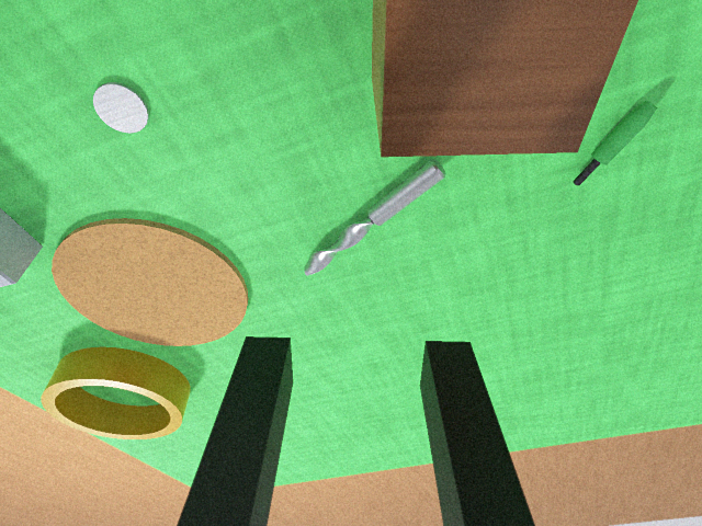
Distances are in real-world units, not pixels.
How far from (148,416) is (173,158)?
0.793 ft

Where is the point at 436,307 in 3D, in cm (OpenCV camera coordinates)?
(5.2, 2.7, 26.4)

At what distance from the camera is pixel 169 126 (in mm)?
178

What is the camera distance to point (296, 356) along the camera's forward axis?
30.1 cm

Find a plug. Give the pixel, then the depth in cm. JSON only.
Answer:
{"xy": [619, 138], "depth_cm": 17.7}

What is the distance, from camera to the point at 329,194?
8.01 inches

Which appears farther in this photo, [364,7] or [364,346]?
[364,346]

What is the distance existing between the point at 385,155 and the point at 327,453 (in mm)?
371

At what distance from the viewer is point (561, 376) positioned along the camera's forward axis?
0.325 meters

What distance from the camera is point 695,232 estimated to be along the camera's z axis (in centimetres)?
22.4

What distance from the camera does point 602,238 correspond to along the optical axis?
22.6cm

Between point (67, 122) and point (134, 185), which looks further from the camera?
point (134, 185)

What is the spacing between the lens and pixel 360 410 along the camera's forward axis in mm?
360

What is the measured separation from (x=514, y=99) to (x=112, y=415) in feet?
1.182

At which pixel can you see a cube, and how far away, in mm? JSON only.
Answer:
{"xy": [490, 73], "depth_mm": 108}

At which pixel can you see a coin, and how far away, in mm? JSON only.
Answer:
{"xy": [121, 107], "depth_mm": 170}

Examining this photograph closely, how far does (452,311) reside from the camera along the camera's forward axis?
0.268 metres

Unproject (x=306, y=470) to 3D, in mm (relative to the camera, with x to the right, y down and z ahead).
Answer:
(-47, 220, 455)

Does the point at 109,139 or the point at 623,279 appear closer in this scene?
the point at 109,139

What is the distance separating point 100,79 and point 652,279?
29.4cm

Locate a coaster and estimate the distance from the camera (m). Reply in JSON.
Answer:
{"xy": [150, 282], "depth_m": 0.239}
